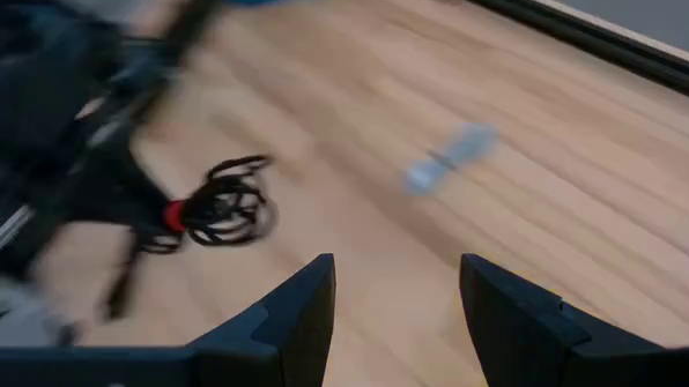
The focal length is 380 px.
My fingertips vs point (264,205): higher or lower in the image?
lower

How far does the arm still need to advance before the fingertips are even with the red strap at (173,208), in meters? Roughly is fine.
0.16

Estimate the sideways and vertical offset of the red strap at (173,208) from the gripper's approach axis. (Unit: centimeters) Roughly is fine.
left 15 / down 5

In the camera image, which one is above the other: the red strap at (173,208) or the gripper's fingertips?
the red strap at (173,208)

